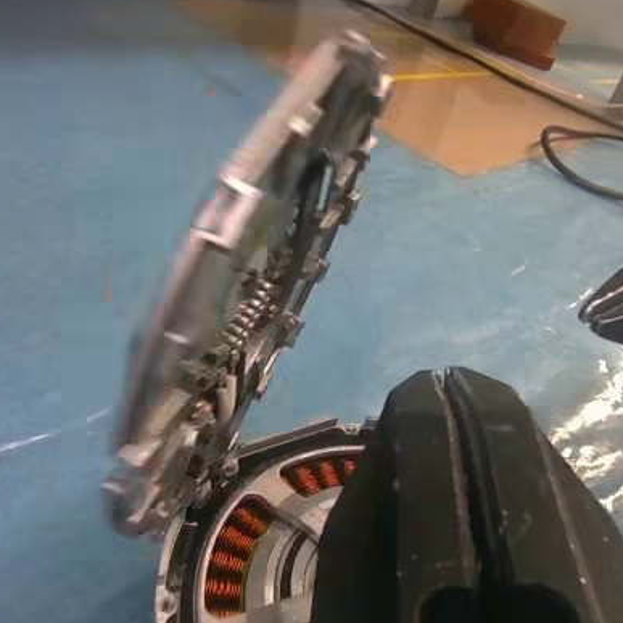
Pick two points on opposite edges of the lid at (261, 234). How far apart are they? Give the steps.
True size ≈ 8.4 cm
Edges: (126, 532), (354, 33)
Size in the image = √((354 − 126)² + (532 − 33)²) = 549 px
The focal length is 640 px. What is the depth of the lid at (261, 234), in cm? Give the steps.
Distance from the camera = focal length × true size ÷ size in the image = 640 × 8.4 ÷ 549 = 9.8 cm
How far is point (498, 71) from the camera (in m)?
0.750
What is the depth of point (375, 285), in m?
0.288
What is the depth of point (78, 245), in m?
0.243
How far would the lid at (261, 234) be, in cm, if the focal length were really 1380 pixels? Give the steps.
Distance from the camera = focal length × true size ÷ size in the image = 1380 × 8.4 ÷ 549 = 21.1 cm
